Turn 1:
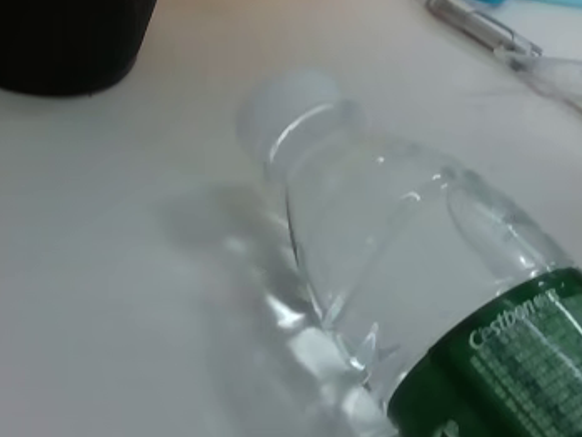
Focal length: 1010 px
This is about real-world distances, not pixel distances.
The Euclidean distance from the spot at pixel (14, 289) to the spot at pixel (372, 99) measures 18 centimeters.
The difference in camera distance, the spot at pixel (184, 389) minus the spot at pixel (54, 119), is -5 centimeters.
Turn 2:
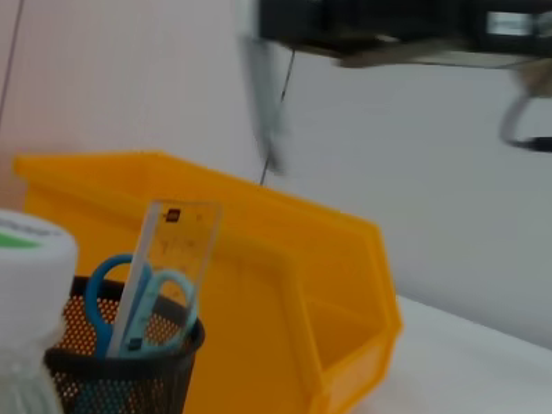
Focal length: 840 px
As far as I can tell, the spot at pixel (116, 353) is 32 centimeters from the camera.
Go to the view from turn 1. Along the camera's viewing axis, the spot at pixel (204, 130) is 33 centimeters out.
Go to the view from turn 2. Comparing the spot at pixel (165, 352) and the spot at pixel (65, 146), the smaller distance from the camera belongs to the spot at pixel (165, 352).
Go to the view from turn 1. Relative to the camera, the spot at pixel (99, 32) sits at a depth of 31 centimeters.
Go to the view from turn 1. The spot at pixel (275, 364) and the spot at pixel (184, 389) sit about 3 centimeters from each other.
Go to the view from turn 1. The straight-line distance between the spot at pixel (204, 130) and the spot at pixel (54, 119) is 5 centimeters.
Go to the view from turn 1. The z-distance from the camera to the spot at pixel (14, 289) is 25 centimeters.
